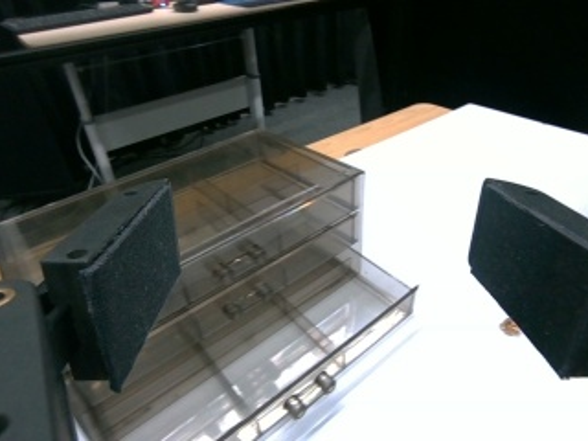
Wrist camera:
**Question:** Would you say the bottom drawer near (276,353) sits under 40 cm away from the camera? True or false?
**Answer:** true

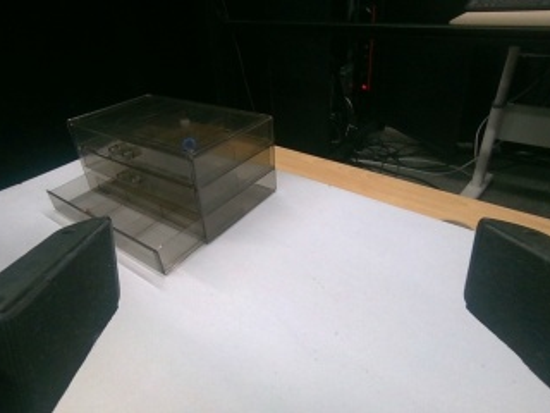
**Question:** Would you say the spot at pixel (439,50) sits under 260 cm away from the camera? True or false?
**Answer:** true

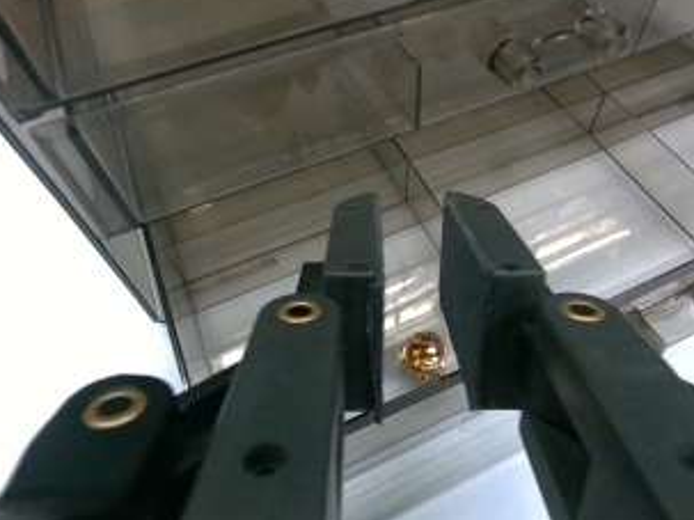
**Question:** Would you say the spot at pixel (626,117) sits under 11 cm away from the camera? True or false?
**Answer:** false

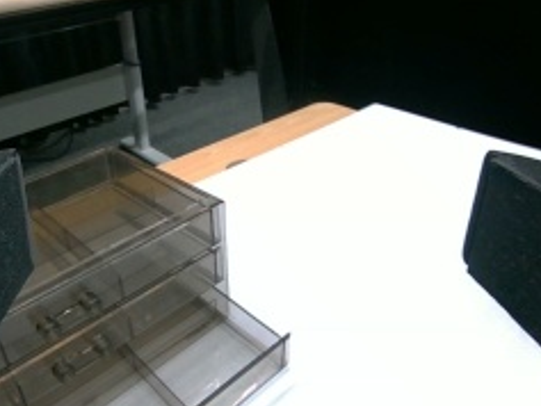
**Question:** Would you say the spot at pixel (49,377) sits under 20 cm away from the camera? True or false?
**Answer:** false

